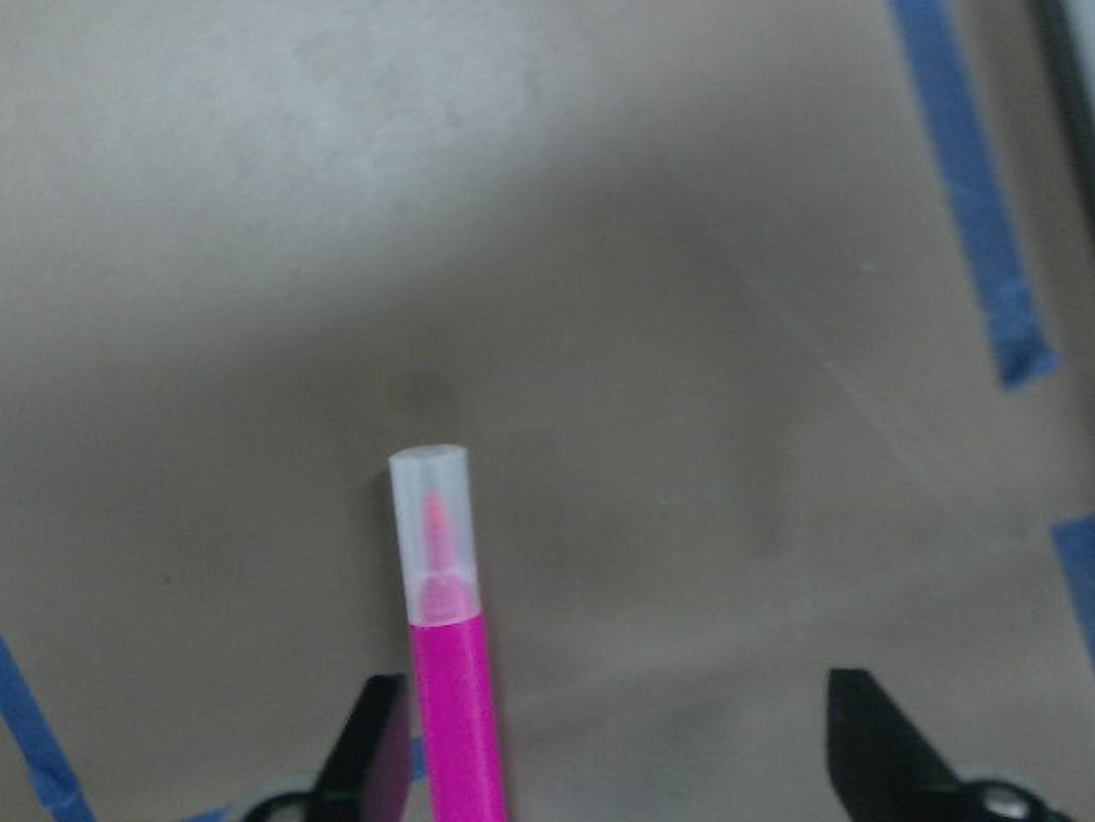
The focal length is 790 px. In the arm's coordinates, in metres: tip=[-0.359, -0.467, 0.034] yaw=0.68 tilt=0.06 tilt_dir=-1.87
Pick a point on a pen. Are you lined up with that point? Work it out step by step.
Pen: pixel (452, 660)
Spot straight below the gripper: (609, 621)
Offset right in the picture: about -0.038 m
Offset up in the picture: about -0.007 m
Picture right, in the arm's axes = (cos(yaw), sin(yaw)) = (cos(0.68), sin(0.68)) = (0.778, 0.629)
Picture up, in the arm's axes = (-sin(yaw), cos(yaw)) = (-0.629, 0.778)
Move = offset right * picture right + offset up * picture up = -0.038 * (0.778, 0.629) + (-0.007) * (-0.629, 0.778) = (-0.025, -0.029) m
Target = tip + move = (-0.359, -0.467) + (-0.025, -0.029) = (-0.384, -0.496) m
Length of the move = sqrt((-0.025)^2 + (-0.029)^2) = 0.038 m
Lined up (within 0.02 m)? 0.038 >= 0.02, so no
